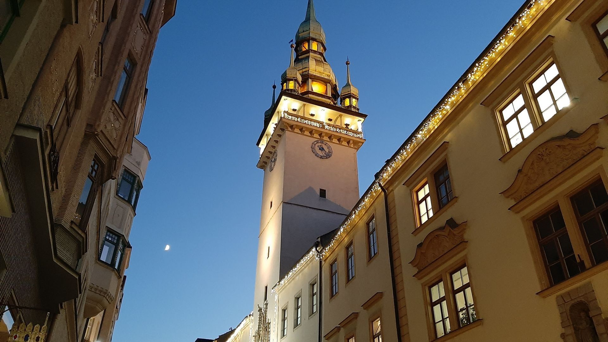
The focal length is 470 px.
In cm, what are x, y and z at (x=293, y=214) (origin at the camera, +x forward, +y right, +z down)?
(3603, -83, 335)

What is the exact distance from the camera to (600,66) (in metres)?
9.24

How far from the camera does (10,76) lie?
6188 millimetres

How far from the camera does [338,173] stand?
135 ft

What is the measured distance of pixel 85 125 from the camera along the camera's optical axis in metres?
11.8

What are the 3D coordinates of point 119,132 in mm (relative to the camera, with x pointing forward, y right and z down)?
(13930, -5441, -1144)

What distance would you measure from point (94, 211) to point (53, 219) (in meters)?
5.45

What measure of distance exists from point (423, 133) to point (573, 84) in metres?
5.70

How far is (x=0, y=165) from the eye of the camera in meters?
6.04

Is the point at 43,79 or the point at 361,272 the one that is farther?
the point at 361,272

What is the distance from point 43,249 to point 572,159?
1050 centimetres

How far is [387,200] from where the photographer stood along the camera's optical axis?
17.3 meters

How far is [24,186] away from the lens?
7523 mm

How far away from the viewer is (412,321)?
14000 mm

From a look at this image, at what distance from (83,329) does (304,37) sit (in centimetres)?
4247

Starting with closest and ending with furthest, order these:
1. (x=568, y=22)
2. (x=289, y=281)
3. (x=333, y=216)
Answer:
(x=568, y=22), (x=289, y=281), (x=333, y=216)

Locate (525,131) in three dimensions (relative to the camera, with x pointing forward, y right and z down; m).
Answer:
(10.94, 5.13, -0.91)

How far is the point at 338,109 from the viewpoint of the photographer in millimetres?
45750

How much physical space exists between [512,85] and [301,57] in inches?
1760

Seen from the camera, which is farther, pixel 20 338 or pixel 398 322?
pixel 398 322

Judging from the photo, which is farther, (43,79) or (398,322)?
(398,322)

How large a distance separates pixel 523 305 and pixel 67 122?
10362mm

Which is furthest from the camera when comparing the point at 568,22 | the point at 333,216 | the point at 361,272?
the point at 333,216
